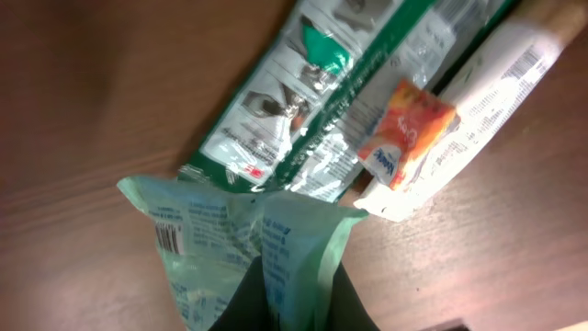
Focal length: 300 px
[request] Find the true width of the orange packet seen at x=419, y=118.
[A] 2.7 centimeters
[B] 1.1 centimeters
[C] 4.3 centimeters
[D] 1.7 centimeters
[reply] C
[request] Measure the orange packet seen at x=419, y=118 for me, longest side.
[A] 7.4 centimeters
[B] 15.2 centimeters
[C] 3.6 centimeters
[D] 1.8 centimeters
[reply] A
